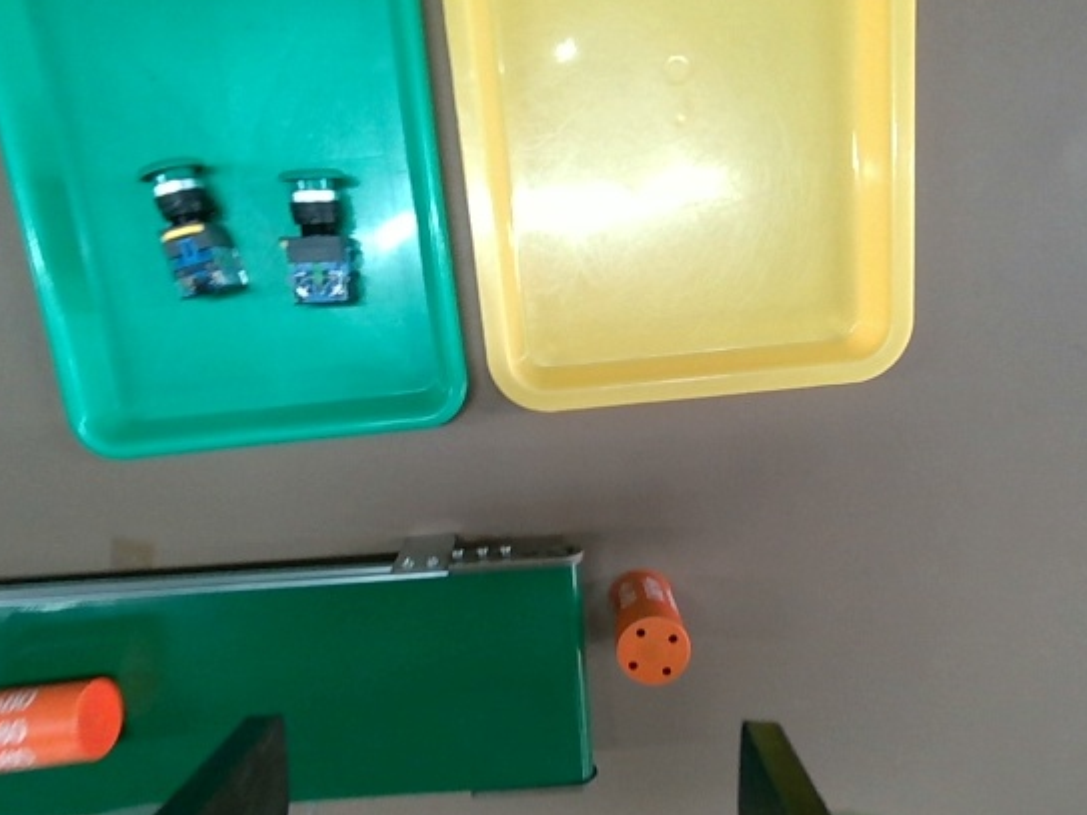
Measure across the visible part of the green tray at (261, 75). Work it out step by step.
True size: about 25.2 cm
Opposite edges: (22, 221), (439, 170)
Size in the image = sqrt((439 - 22)^2 + (221 - 170)^2) = 420 px
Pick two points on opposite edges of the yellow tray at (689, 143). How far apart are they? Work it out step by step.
True size: about 26.4 cm
Opposite edges: (469, 192), (911, 192)
Size in the image = 911 - 469 = 442 px
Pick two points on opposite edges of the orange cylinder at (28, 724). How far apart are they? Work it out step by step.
True size: about 4.8 cm
Opposite edges: (24, 687), (34, 768)
Size in the image = sqrt((34 - 24)^2 + (768 - 687)^2) = 82 px
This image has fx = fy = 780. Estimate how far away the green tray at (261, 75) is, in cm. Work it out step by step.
Depth = focal length * true size / size in the image = 780 * 25.2 / 420 = 46.8 cm
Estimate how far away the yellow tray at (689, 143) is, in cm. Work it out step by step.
Depth = focal length * true size / size in the image = 780 * 26.4 / 442 = 46.6 cm
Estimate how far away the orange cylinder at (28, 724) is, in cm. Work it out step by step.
Depth = focal length * true size / size in the image = 780 * 4.8 / 82 = 45.7 cm
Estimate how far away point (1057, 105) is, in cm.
47.3
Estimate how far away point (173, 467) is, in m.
0.515
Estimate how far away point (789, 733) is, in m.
0.568
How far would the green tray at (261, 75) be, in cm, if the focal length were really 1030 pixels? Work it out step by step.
Depth = focal length * true size / size in the image = 1030 * 25.2 / 420 = 61.8 cm
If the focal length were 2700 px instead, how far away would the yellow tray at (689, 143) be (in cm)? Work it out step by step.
Depth = focal length * true size / size in the image = 2700 * 26.4 / 442 = 161.3 cm
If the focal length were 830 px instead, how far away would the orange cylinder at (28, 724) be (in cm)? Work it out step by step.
Depth = focal length * true size / size in the image = 830 * 4.8 / 82 = 48.6 cm
